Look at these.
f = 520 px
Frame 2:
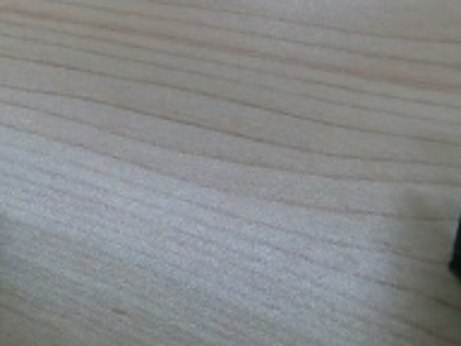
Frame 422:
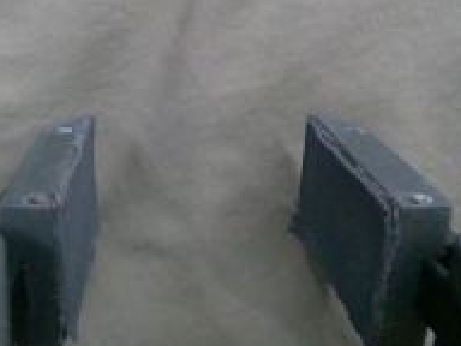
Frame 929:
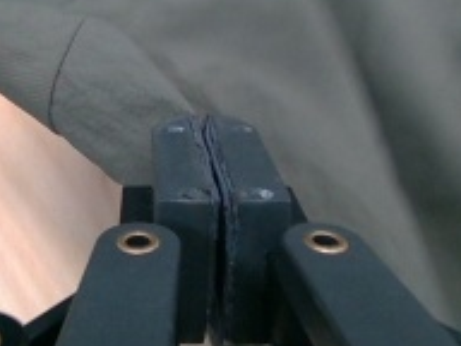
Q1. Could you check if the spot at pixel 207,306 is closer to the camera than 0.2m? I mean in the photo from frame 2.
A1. Yes

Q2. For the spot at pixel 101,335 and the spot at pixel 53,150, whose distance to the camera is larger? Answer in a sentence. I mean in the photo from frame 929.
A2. Seen from the camera, of the spot at pixel 101,335 and the spot at pixel 53,150 the further one is the spot at pixel 53,150.

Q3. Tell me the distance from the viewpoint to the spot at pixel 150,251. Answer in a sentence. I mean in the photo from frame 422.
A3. From where the picture was taken, the spot at pixel 150,251 is about 0.116m away.

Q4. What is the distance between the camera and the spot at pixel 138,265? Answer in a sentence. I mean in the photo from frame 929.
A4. The distance from the camera to the spot at pixel 138,265 comes out to 0.066m.

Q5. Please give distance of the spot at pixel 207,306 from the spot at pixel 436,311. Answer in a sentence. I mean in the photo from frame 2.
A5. The vector from the spot at pixel 207,306 to the spot at pixel 436,311 has a length of 0.041m.

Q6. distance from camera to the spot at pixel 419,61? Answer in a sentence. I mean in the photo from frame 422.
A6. The distance from the camera to the spot at pixel 419,61 is 0.157m.

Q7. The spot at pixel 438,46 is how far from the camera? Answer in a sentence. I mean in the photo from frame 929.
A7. The spot at pixel 438,46 lies at roughly 0.183m from the camera.

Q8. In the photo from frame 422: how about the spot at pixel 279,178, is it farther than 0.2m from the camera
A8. No

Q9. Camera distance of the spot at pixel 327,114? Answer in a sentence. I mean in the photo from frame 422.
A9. The distance from the camera to the spot at pixel 327,114 is 0.150m.

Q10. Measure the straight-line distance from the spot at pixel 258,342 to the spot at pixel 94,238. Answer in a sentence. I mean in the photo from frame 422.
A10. Going straight from the spot at pixel 258,342 to the spot at pixel 94,238 covers 0.049m.

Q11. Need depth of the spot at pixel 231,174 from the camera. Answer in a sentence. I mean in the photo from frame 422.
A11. Seen from the camera, the spot at pixel 231,174 lies at a depth of 0.137m.

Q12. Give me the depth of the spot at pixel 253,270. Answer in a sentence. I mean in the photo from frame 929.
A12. The depth of the spot at pixel 253,270 is 0.082m.

